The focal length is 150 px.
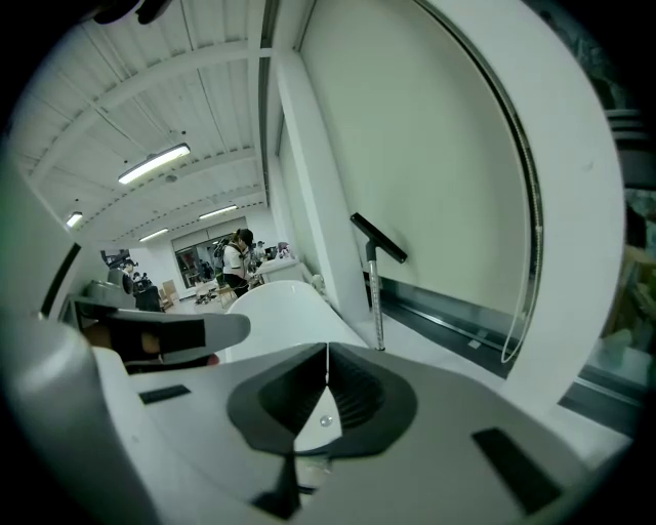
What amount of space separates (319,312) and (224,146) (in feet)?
9.63

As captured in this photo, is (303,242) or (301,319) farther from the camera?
(303,242)

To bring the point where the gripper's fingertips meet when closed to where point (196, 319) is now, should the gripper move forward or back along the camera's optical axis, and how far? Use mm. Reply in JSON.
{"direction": "back", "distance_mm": 22}

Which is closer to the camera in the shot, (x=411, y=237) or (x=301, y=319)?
(x=411, y=237)

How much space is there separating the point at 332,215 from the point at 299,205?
112.4cm

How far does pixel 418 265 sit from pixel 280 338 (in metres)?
1.10

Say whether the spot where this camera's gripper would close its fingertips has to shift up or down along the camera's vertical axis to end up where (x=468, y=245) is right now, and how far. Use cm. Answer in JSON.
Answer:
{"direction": "up", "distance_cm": 10.0}

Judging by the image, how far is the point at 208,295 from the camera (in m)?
4.06

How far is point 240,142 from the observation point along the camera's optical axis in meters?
1.96

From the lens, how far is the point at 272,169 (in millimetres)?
2318

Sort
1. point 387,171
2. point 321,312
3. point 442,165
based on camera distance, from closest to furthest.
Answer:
point 442,165
point 387,171
point 321,312

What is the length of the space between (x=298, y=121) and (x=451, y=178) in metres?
0.90

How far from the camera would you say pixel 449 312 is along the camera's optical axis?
0.67m

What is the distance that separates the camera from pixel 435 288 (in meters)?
0.46

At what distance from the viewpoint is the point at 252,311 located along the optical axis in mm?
1119

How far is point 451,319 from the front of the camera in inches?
23.99

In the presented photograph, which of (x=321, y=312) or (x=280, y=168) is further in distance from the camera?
(x=280, y=168)

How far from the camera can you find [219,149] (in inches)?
75.43

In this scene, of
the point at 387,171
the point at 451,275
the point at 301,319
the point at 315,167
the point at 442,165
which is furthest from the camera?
the point at 301,319

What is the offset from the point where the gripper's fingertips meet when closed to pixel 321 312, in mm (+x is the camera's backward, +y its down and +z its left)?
(-907, 277, 42)

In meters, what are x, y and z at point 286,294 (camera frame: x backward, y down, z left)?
(-1.309, 0.275, 0.368)

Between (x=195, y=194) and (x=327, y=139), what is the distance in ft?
13.34

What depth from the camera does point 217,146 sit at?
1.82 meters

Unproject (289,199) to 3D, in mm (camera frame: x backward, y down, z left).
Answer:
(-2289, -1006, 614)

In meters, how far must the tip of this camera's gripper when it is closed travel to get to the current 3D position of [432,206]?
0.48

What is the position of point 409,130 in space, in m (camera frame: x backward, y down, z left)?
(-0.357, -0.410, -0.250)

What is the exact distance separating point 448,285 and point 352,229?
592 mm
